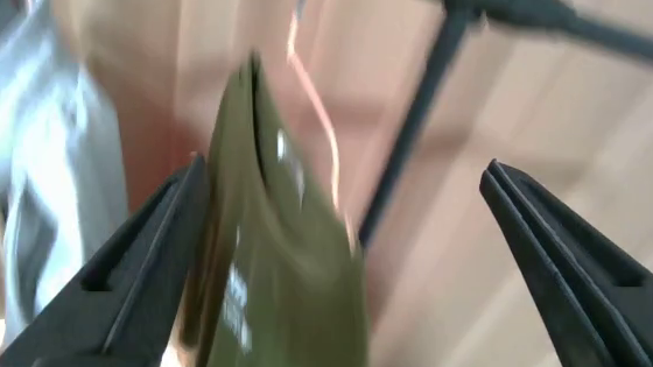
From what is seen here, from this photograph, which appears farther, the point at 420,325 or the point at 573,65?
the point at 420,325

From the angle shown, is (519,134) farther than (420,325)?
No

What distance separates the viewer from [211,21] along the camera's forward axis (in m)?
0.547

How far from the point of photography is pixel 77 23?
22.60 inches

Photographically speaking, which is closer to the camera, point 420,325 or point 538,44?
point 538,44

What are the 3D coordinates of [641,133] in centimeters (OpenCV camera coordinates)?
(48.3, -7.7, 58.9)

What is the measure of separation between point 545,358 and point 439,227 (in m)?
0.489

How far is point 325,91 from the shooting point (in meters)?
0.606

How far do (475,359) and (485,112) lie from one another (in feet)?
2.146

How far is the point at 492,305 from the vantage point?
82.1 cm

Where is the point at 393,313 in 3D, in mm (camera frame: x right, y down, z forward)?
(154, 300, 869)

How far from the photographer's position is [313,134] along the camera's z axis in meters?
0.649

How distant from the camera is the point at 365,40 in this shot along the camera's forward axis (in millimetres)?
558

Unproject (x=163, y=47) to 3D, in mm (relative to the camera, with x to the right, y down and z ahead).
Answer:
(-250, -210, 585)

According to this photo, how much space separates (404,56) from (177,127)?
15.43 inches

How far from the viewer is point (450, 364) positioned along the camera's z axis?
95.4 centimetres

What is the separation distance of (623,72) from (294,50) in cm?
46.7

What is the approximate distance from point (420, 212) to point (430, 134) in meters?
0.156

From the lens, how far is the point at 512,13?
0.886 ft

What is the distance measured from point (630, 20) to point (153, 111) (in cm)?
71.2

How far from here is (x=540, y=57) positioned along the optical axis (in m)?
0.540
